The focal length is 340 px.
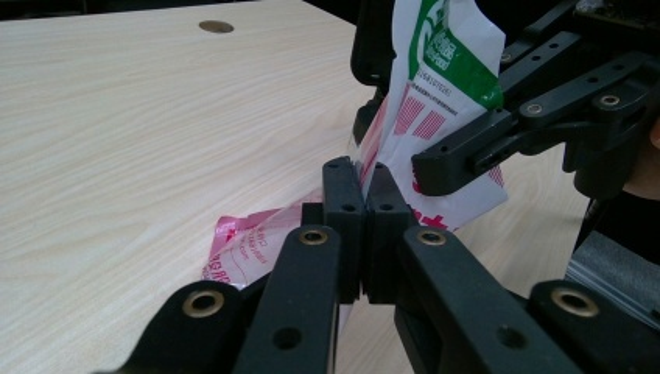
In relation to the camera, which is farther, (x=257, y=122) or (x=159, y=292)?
(x=257, y=122)

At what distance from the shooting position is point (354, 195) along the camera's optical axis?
9.1 cm

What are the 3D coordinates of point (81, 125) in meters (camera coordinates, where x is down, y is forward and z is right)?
(-0.052, 0.283, -0.209)

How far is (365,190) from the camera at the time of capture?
9.4 cm

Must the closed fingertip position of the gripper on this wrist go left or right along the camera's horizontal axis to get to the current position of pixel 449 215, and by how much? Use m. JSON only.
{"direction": "right", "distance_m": 0.047}

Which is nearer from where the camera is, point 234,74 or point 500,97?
point 500,97

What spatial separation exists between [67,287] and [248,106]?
0.227 m

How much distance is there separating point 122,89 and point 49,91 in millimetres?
58

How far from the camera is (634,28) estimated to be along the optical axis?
12.9cm

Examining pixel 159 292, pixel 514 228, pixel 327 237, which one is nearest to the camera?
pixel 327 237

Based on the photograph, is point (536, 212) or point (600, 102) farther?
point (536, 212)

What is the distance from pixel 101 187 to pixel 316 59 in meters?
0.332

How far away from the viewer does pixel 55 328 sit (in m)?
0.171

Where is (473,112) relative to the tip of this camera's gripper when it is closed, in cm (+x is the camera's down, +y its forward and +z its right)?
(-3.7, 1.9, 4.7)

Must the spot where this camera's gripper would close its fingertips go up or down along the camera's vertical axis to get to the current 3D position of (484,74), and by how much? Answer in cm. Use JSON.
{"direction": "up", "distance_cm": 5.0}

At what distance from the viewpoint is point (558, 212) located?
0.332 meters

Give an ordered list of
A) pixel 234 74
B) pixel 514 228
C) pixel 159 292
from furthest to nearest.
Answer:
1. pixel 234 74
2. pixel 514 228
3. pixel 159 292

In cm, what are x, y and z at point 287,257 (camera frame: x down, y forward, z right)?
(1.4, 6.8, -0.9)

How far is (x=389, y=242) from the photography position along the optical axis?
0.082 meters

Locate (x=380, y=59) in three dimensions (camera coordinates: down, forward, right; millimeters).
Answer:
(-89, 236, 35)

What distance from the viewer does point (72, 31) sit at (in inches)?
15.61

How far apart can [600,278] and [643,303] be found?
0.434 feet

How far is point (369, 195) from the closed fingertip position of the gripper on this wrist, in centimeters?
2.4

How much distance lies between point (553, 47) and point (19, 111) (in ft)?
1.253

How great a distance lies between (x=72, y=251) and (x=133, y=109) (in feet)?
0.520

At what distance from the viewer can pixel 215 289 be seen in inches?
2.44

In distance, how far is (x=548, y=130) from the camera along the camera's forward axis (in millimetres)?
127
